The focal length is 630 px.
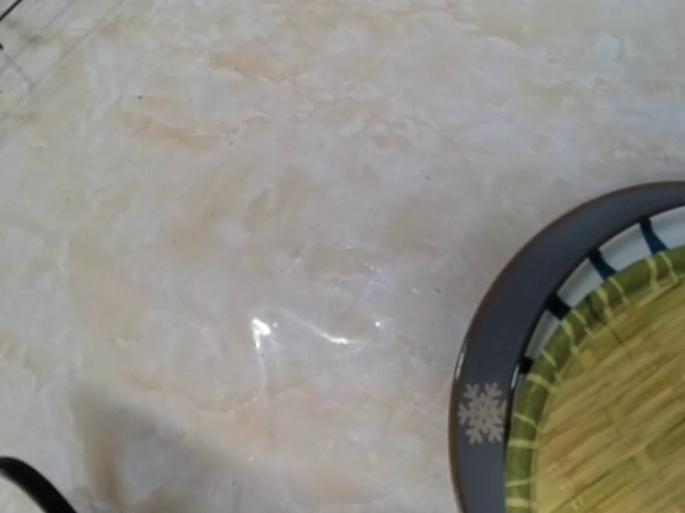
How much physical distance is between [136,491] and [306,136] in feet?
0.626

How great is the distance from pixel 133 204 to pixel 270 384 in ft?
0.395

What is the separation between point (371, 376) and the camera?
27.3 centimetres

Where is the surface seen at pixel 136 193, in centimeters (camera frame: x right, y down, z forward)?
(-10.8, -3.3, 31.7)

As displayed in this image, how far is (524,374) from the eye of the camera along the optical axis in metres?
0.242

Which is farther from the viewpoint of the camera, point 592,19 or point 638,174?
point 592,19

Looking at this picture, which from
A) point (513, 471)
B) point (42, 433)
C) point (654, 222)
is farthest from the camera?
point (42, 433)

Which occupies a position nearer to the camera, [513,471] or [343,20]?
[513,471]

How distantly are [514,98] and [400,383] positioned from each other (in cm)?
15.3

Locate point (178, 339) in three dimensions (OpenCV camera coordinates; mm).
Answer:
(-78, 39, 290)

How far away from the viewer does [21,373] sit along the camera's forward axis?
295 mm

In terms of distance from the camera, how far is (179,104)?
331 millimetres

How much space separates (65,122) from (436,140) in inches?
8.27

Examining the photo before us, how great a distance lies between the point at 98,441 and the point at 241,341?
85 mm

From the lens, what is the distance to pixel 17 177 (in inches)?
13.07

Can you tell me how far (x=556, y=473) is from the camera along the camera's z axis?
21.4 cm

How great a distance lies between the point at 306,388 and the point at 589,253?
0.443ft

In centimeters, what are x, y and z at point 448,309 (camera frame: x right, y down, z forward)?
(4.8, 2.4, 27.8)

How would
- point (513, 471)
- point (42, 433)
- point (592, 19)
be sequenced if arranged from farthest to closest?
point (592, 19), point (42, 433), point (513, 471)

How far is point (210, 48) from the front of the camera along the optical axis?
0.341m

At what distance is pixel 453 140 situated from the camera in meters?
0.303

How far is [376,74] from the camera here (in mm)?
321

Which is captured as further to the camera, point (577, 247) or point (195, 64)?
point (195, 64)
